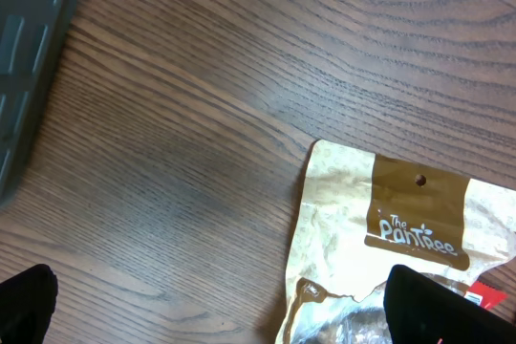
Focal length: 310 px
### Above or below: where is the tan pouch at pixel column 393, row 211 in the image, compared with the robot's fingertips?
Above.

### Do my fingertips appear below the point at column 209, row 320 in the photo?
No.

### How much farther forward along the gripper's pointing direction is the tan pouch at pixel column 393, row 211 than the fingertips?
10 centimetres.

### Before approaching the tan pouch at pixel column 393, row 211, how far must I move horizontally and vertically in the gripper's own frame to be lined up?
12 centimetres to the right / 4 centimetres down.

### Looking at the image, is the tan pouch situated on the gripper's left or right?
Right.

